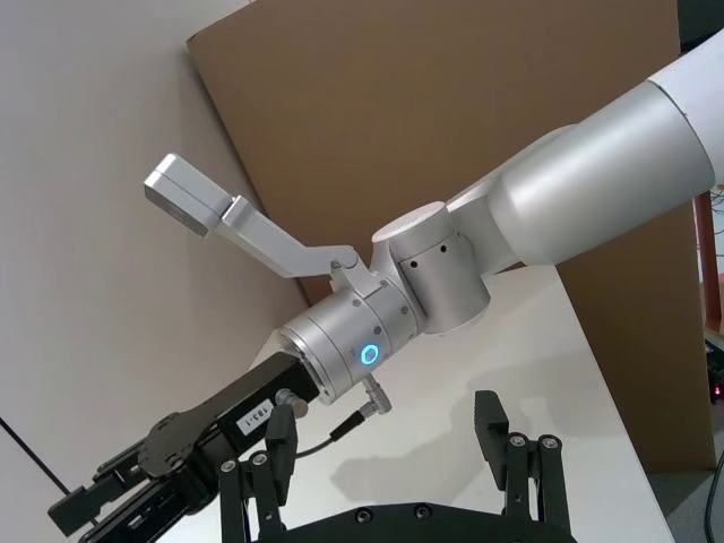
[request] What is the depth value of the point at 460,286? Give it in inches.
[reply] 12.8 in
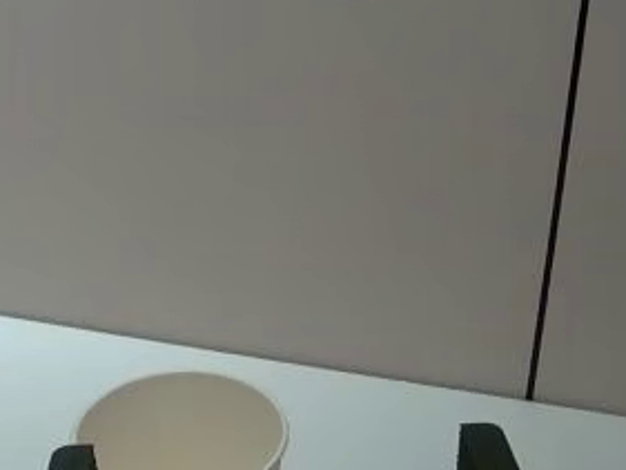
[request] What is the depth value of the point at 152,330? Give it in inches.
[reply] 26.5 in
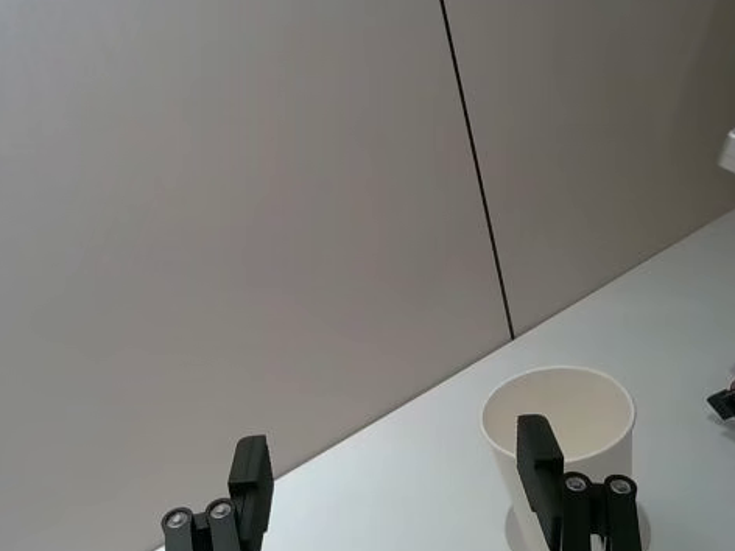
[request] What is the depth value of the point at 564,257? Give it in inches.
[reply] 27.9 in
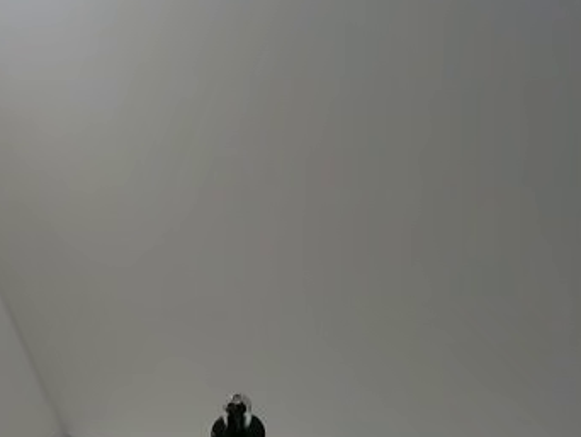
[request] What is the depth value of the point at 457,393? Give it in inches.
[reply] 22.6 in
